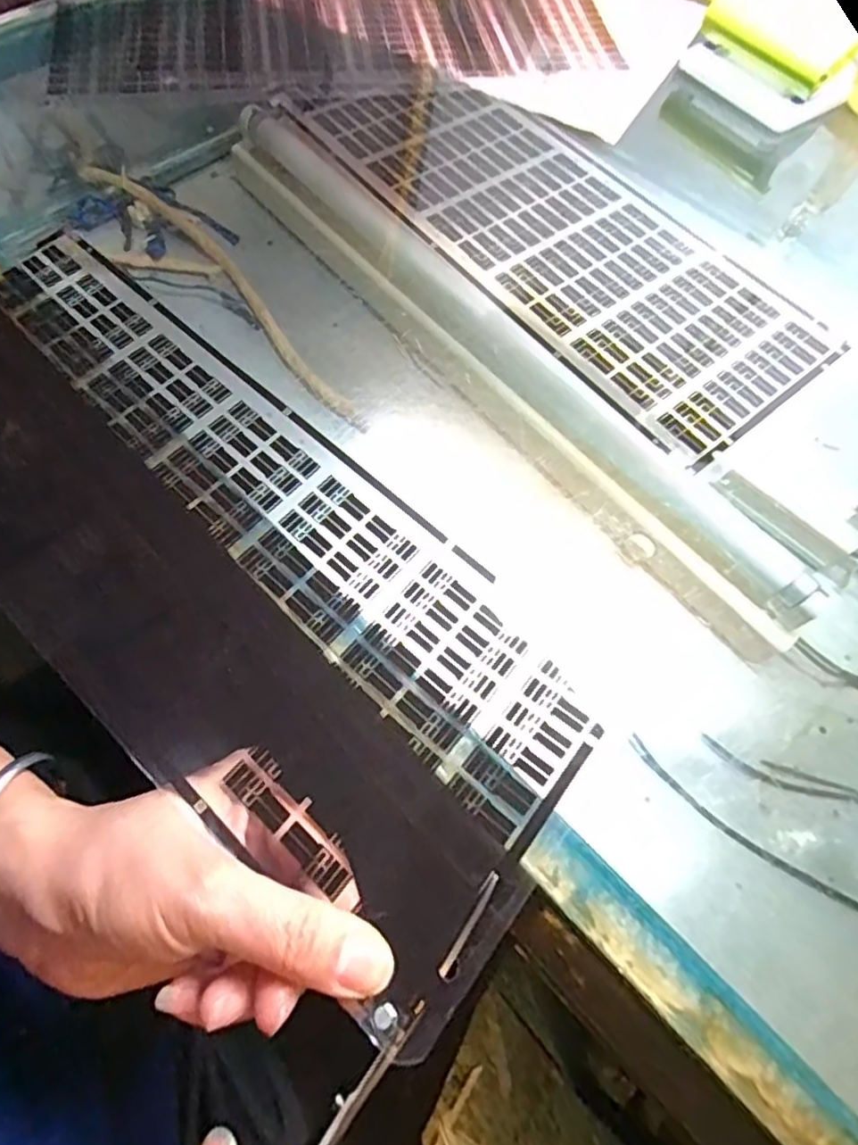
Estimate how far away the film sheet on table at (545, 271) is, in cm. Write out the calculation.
Opposite edges: (298, 96), (715, 459)
Physical size ~ 33.1 cm
Size in the image = sqrt((715 - 298)**2 + (459 - 96)**2) = 553 px
Focal length ~ 630 px
Depth = focal length * physical size / size in the image = 630 * 33.1 / 553 = 37.7 cm
